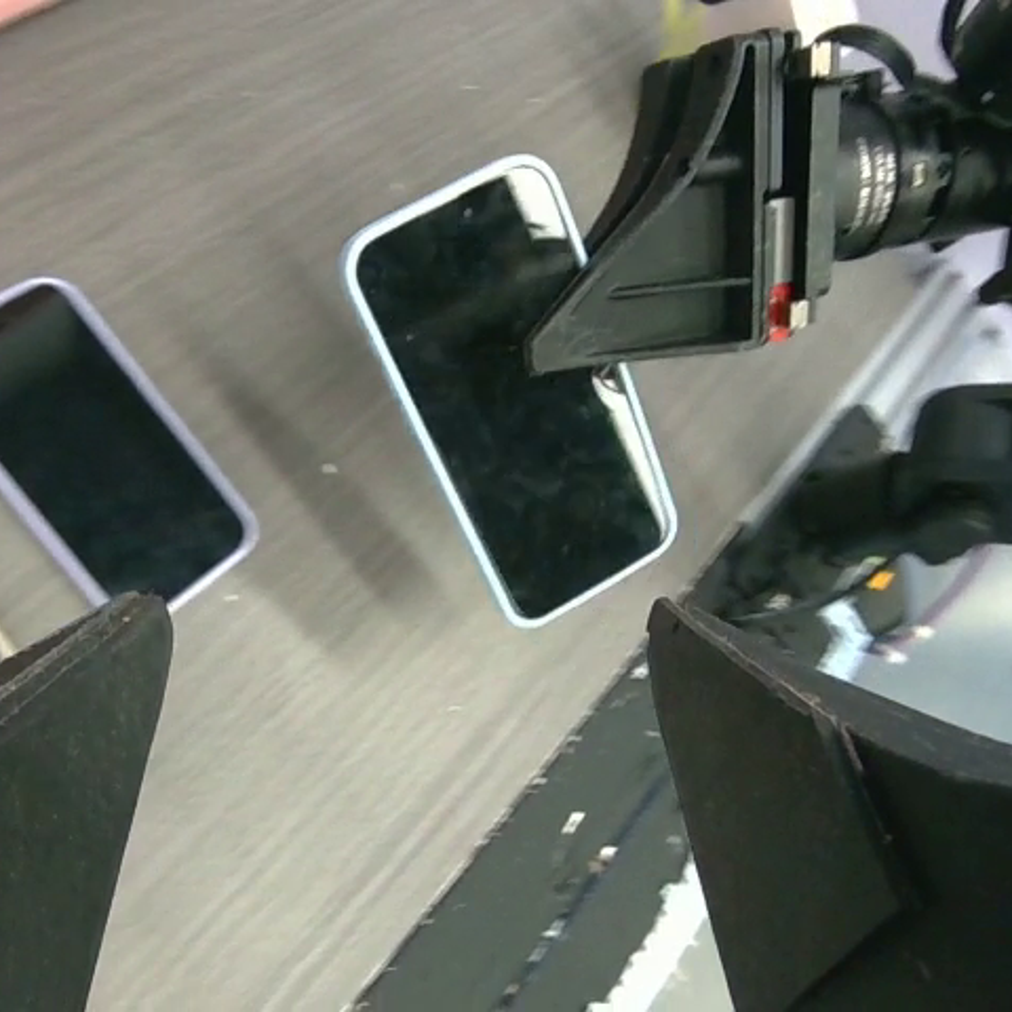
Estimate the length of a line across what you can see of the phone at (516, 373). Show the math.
Actual span ≈ 16.1 cm
Edges: (432, 195), (614, 580)
Span in the image = √((614 - 432)² + (580 - 195)²) = 426 px
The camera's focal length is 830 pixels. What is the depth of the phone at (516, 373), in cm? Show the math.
Distance from the camera = focal length · actual span / span in the image = 830 · 16.1 / 426 = 31.4 cm
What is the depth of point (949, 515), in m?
0.441
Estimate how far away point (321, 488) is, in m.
0.408
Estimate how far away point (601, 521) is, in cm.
32.2
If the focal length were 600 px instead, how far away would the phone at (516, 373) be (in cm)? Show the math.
Distance from the camera = focal length · actual span / span in the image = 600 · 16.1 / 426 = 22.7 cm
